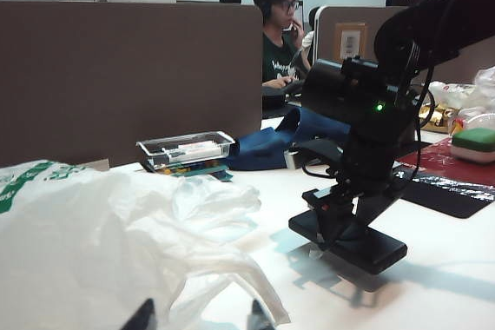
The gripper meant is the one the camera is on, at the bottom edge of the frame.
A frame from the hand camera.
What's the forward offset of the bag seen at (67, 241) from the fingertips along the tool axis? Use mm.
184 mm.
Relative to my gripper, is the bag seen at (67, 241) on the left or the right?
Left.
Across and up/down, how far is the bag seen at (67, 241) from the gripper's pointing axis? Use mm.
134 mm to the left / 139 mm down.
